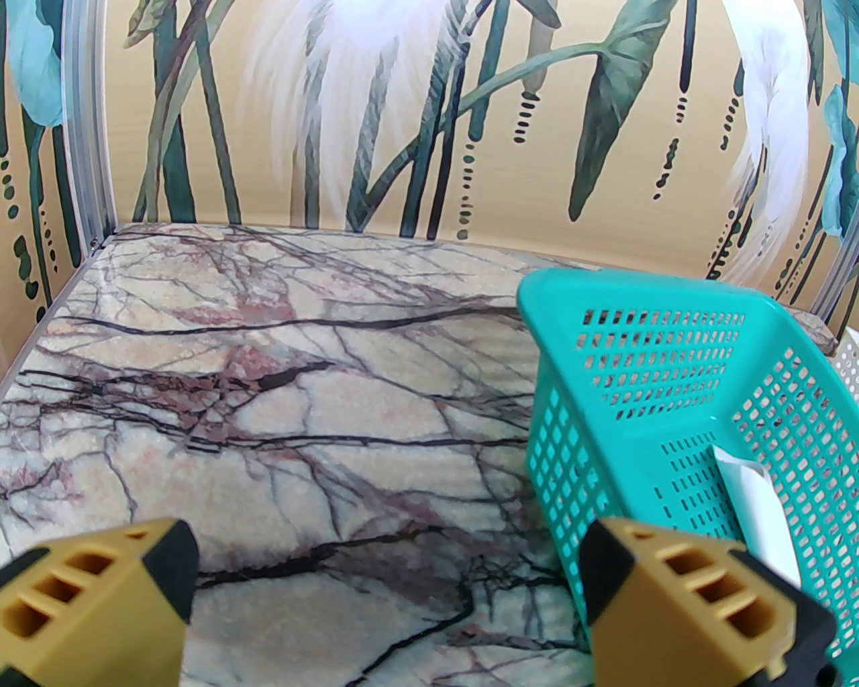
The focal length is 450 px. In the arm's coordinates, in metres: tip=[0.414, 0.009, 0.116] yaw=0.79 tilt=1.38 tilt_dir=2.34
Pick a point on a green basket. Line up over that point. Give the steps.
Green basket: pixel (658, 370)
Spot straight below the gripper: (347, 633)
Gap right in the picture ≈ 0.182 m
Gap up in the picture ≈ 0.121 m
Picture right, in the arm's axes = (cos(yaw), sin(yaw)) = (cos(0.79), sin(0.79)) = (0.704, 0.710)
Picture up, in the arm's axes = (-sin(yaw), cos(yaw)) = (-0.710, 0.704)
Move = gap right * picture right + gap up * picture up = 0.182 * (0.704, 0.710) + 0.121 * (-0.710, 0.704) = (0.042, 0.214) m
New position = tip + move = (0.414, 0.009) + (0.042, 0.214) = (0.456, 0.223) m
Distance to move = sqrt(0.042^2 + 0.214^2) = 0.218 m
Lined up to begin with (within 0.02 m)? 0.218 >= 0.02, so no
